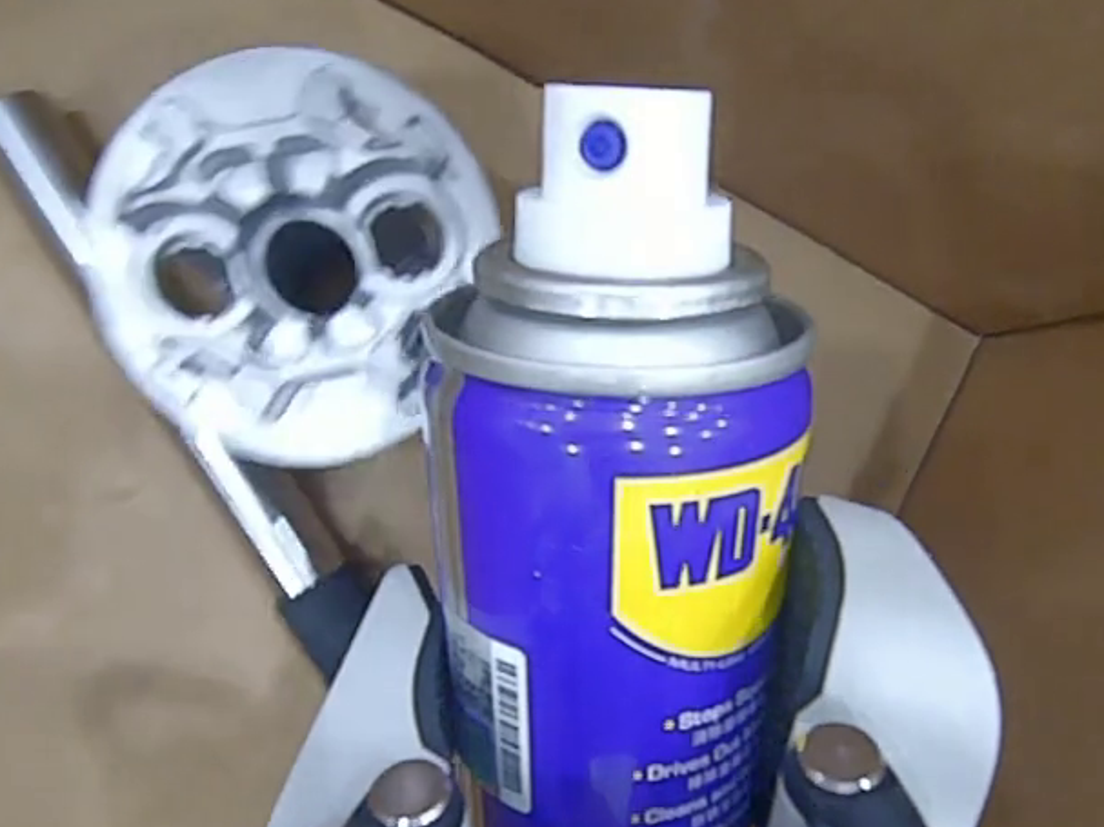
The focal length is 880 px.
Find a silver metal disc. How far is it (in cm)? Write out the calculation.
Location: (282, 255)
Opposite edges: (202, 428), (354, 58)
Span in the image = √((354 − 202)² + (428 − 58)²) = 400 px
Physical span ≈ 6.2 cm
Depth = focal length × physical span / span in the image = 880 × 6.2 / 400 = 13.6 cm
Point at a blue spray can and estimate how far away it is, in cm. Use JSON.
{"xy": [619, 482], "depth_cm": 8.6}
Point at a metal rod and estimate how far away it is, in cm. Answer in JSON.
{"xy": [33, 168], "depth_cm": 15.2}
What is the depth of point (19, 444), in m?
0.173
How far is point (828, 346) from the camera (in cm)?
19.7
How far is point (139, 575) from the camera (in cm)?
18.2
